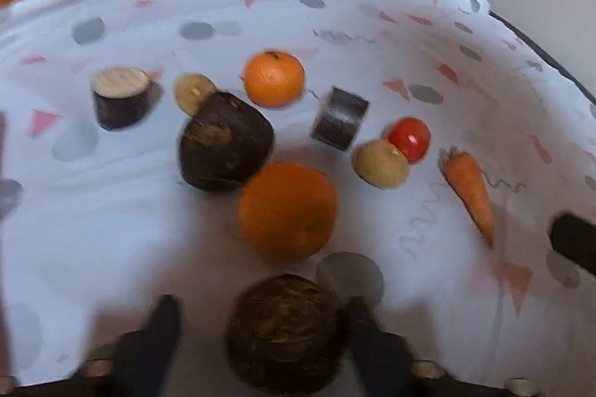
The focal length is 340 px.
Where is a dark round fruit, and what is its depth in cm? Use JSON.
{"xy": [286, 335], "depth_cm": 10.3}
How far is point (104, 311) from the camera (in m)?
0.124
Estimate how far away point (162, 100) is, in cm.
21.1
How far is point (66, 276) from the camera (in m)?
0.131
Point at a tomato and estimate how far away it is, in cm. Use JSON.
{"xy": [410, 139], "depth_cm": 17.6}
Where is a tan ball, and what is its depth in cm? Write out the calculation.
Position in the image: (381, 163)
Edge pixels: (358, 146), (403, 183)
Span in pixels = sqrt((403 - 358)^2 + (183 - 146)^2) = 58 px
Actual span ≈ 3.0 cm
Distance from the camera = focal length * actual span / span in pixels = 340 * 3.0 / 58 = 17.6 cm
